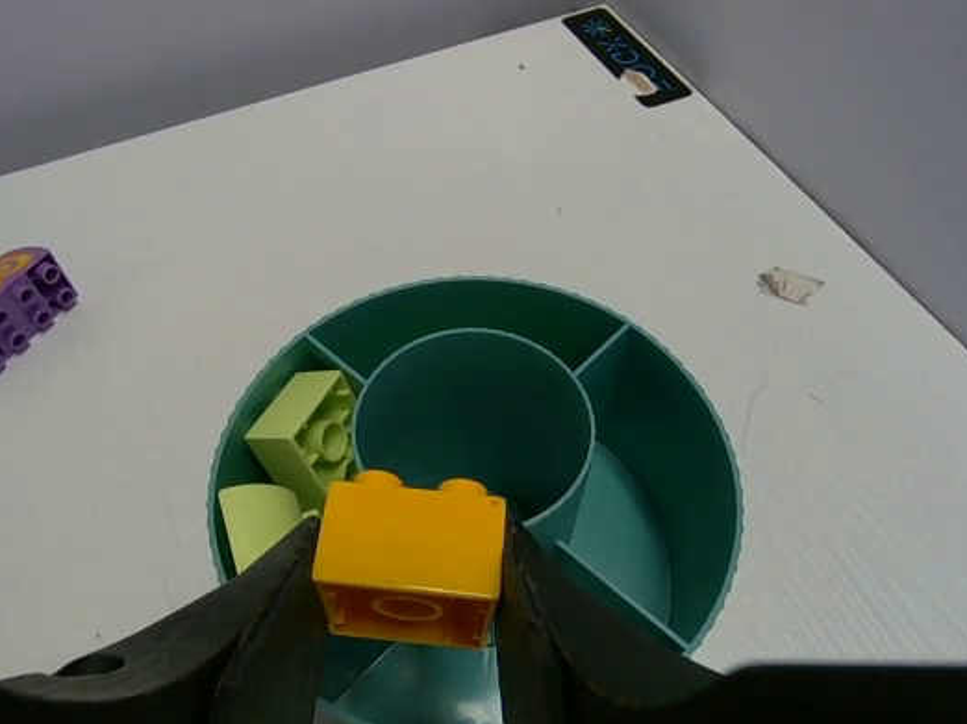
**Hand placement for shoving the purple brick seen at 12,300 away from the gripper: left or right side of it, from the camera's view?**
right

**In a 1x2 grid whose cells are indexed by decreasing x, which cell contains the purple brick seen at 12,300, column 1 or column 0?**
column 1

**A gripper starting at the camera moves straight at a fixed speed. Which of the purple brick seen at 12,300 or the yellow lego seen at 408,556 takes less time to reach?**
the yellow lego

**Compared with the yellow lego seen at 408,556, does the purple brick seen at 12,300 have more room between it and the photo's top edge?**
no

